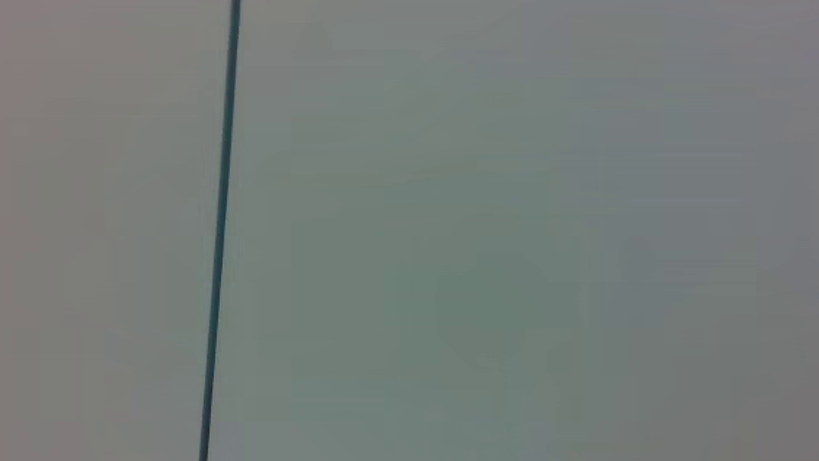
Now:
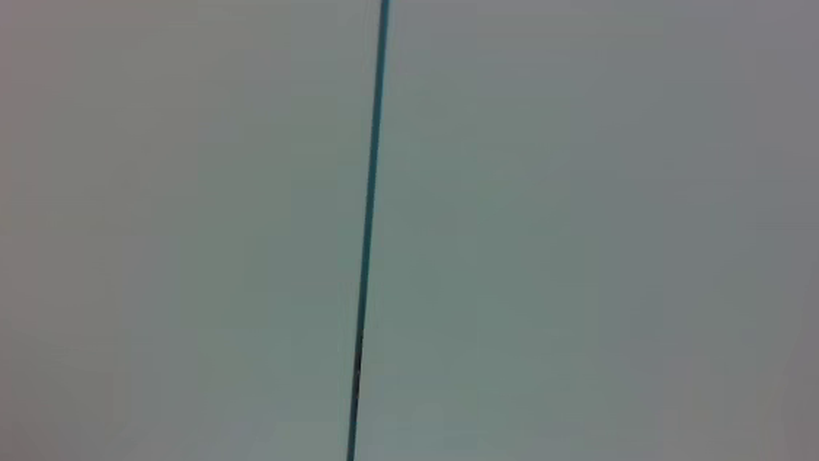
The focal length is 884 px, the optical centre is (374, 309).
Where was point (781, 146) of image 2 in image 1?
[620, 310]
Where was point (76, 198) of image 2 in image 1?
out of view
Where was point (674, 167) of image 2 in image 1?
[517, 330]
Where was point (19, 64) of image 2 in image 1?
out of view
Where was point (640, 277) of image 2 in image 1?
[487, 438]
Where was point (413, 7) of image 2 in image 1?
[252, 166]
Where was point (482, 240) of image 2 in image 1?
[327, 400]
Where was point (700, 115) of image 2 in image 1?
[541, 279]
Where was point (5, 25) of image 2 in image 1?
out of view
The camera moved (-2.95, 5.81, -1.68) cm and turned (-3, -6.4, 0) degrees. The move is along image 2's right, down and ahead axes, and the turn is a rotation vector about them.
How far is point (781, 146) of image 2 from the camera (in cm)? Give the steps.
Same point in image 1: (620, 310)
Lens distortion: small
With the camera's turn undone = (620, 310) rotated by (3, 6.4, 0) degrees = (731, 263)
Disparity in y = 263 - 146 = 117 px
Pixels from centre = 263 - 309 = -46 px
Depth = (focal length * move down - pixels from centre * move ahead) / disparity = (884 * 5.81 - (-46) * (-1.68)) / 117 = (5136.04 - 77.28) / 117 = 5058.76 / 117 = 43.2 cm
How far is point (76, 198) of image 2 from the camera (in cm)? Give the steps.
Same point in image 1: out of view, so can't triangulate
Depth by eye: about 46.9 cm
